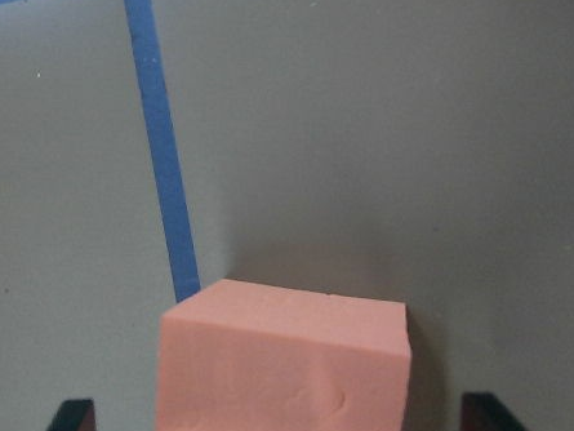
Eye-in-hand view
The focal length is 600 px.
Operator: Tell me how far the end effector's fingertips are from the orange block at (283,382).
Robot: 0.8 inches
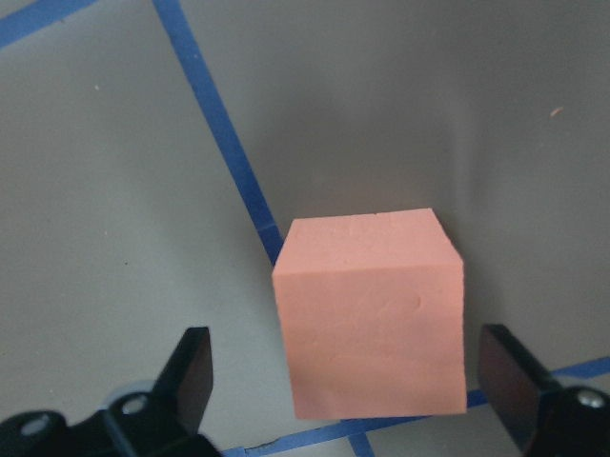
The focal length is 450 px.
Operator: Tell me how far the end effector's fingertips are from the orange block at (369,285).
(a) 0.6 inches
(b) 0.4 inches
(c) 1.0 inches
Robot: (c) 1.0 inches
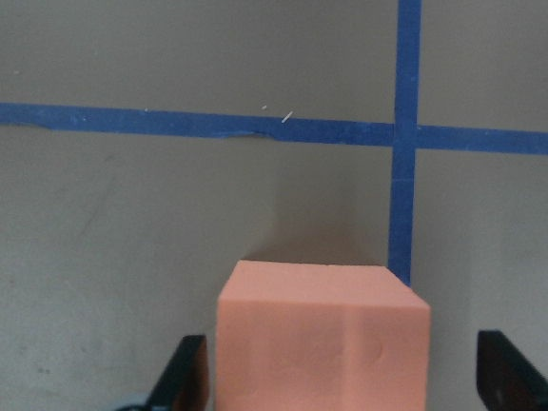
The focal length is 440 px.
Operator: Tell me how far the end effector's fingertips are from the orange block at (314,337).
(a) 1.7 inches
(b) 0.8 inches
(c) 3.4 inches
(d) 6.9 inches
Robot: (a) 1.7 inches
